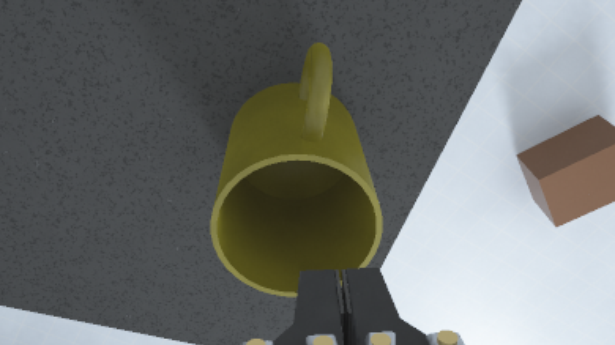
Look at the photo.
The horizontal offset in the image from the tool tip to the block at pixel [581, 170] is 6.5 in to the right.
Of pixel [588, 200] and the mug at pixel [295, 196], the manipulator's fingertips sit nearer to the mug at pixel [295, 196].
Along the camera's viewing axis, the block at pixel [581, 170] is 12.3 in out.
